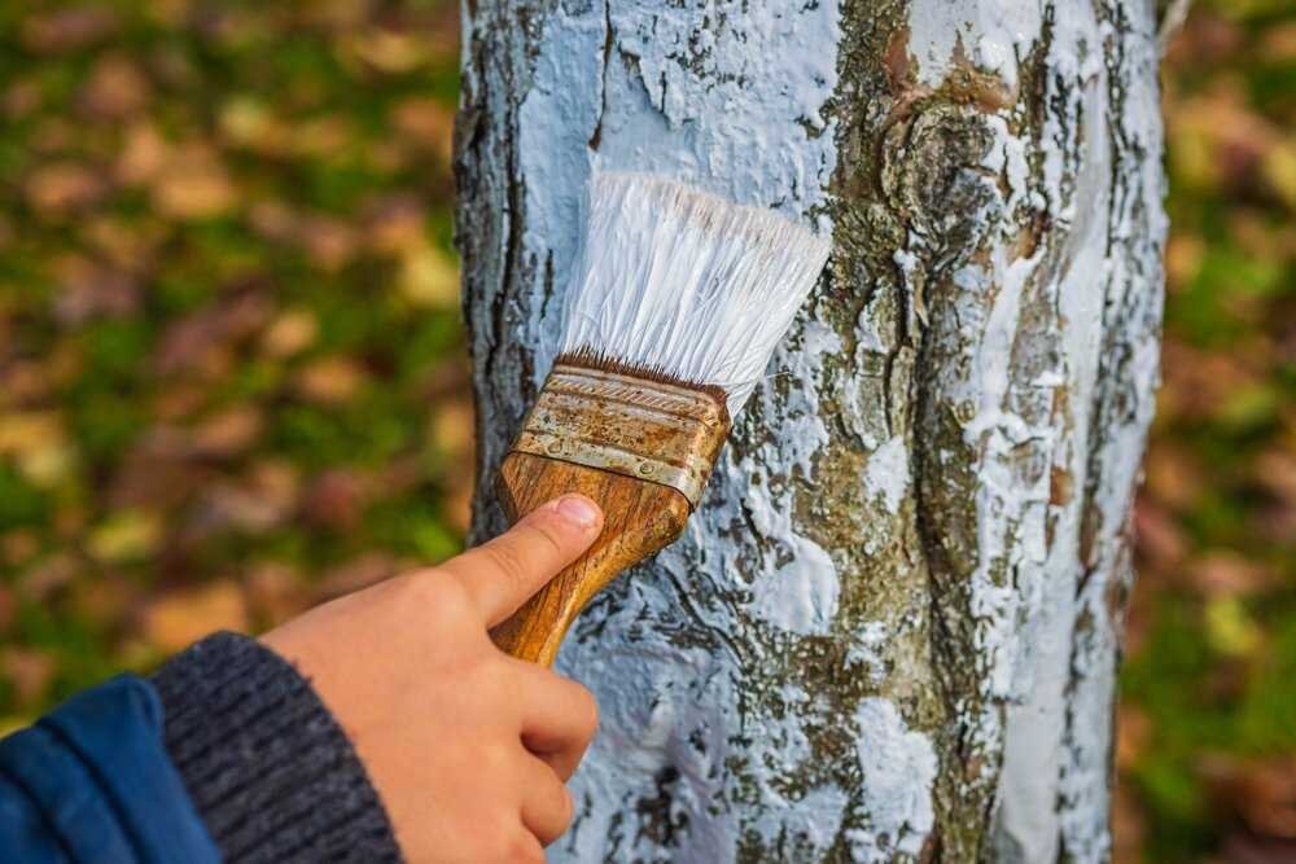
What depth would a depth sensor at the camera report for the white brush bristle located at (687, 284), in cm?
about 60.1 cm
What's the depth to the paintbrush located at (647, 375), in cm?
about 58.8 cm
How far away from the viewer does the wooden brush handle located at (603, 561) sit, in cm?
about 56.1 cm
Would you say the spot at (192, 737) or the rusty ferrule located at (627, 426) is farther from the camera?
the rusty ferrule located at (627, 426)
depth of the spot at (491, 320)
Give it in cm.
about 63.5 cm
Depth to the spot at (1076, 389), please. Give it in cm.
about 62.4 cm
How far off is the spot at (206, 742) from whoever took this picture, in cm?
about 49.0 cm
I need the actual distance from the white brush bristle located at (687, 284) to the rusty ferrule located at (627, 426), not the on-screen one. Give it in cm.
about 5.6 cm
